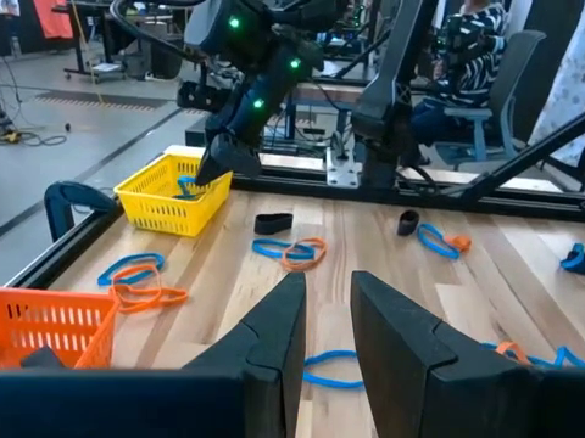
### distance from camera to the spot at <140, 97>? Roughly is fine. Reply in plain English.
The depth is 16 ft.

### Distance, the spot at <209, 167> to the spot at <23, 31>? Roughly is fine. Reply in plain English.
Looks like 19 ft.

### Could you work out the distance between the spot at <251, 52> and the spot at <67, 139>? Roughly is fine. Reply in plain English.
It comes to 12 ft.

